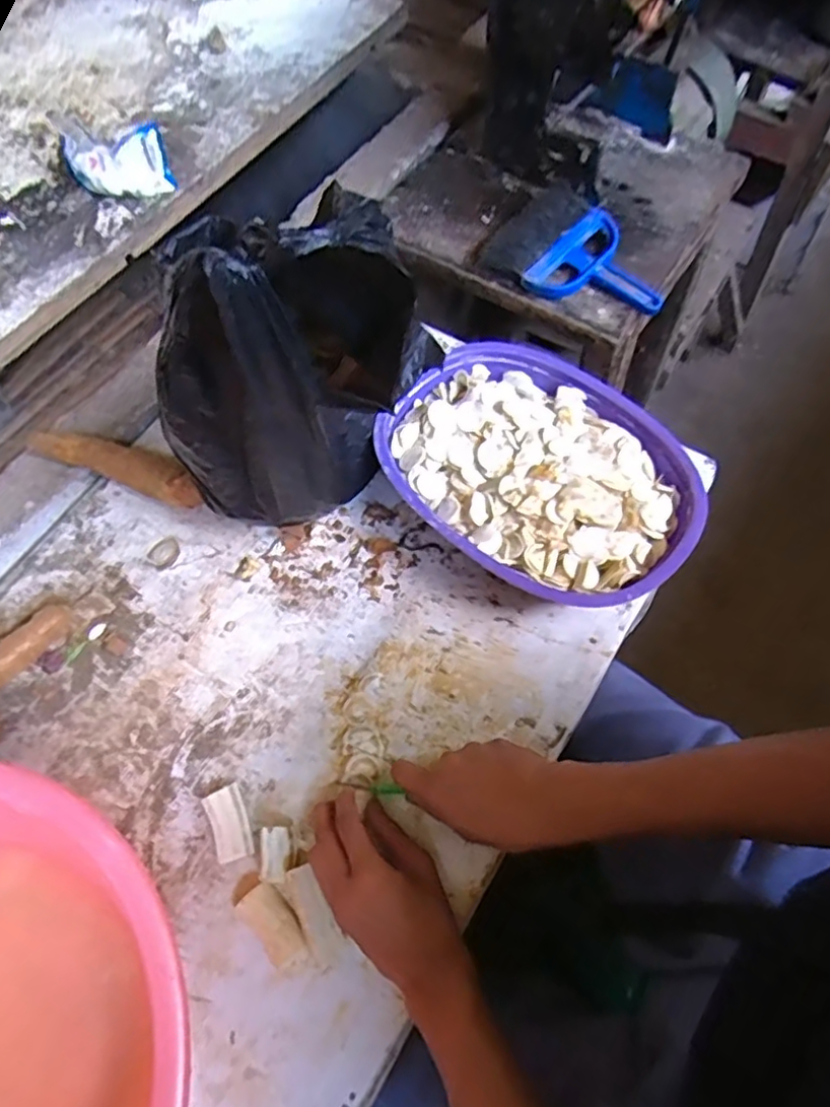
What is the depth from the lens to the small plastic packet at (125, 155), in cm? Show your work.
Edges: (63, 160), (168, 161)
Actual size across the line of sight ≈ 12.9 cm
Size in the image = √((168 − 63)² + (161 − 160)²) = 105 px
Focal length ≈ 640 px
Depth = focal length × actual size ÷ size in the image = 640 × 12.9 ÷ 105 = 78.6 cm
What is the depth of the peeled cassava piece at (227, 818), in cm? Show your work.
Edges: (219, 789), (239, 861)
Actual size across the line of sight ≈ 6.1 cm
Size in the image = √((239 − 219)² + (861 − 789)²) = 75 px
Depth = focal length × actual size ÷ size in the image = 640 × 6.1 ÷ 75 = 52.1 cm
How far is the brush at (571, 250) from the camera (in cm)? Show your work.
Edges: (500, 227), (661, 309)
Actual size across the line of sight ≈ 20.9 cm
Size in the image = √((661 − 500)² + (309 − 227)²) = 181 px
Depth = focal length × actual size ÷ size in the image = 640 × 20.9 ÷ 181 = 73.9 cm
